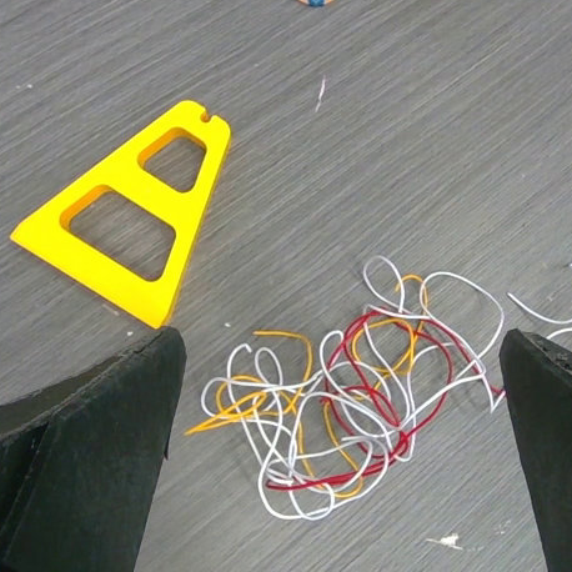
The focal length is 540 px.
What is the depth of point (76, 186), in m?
0.30
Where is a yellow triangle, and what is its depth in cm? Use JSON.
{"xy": [43, 235], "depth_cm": 29.7}
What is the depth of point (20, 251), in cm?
30.9
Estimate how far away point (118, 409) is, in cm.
10.4
